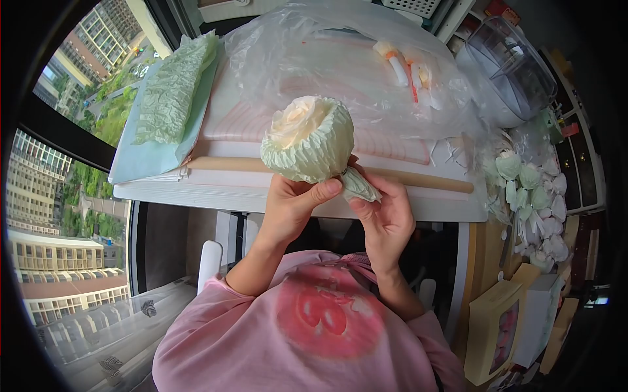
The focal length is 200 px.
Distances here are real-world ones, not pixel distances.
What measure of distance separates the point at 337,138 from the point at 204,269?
0.422m

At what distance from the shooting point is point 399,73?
0.324m

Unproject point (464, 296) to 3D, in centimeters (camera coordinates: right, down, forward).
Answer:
(33.2, 21.6, 31.3)

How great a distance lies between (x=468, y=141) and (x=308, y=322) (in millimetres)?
420

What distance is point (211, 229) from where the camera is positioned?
0.998 metres

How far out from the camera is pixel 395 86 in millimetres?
330

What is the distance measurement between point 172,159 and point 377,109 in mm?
335

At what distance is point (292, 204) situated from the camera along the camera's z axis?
192mm

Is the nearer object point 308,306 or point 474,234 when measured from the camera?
point 308,306

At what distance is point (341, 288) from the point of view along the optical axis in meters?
0.349

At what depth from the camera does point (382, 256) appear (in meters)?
0.215

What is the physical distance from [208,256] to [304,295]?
263 millimetres

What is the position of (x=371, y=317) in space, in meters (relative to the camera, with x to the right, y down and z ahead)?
(0.077, 0.162, 0.232)

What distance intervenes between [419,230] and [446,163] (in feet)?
2.442

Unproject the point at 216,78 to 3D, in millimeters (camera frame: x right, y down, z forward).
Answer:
(-194, -238, 314)

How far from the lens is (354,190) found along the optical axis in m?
0.186

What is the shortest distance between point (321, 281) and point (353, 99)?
32.3 centimetres

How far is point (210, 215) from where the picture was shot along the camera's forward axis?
0.975 m

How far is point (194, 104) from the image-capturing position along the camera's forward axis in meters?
0.302
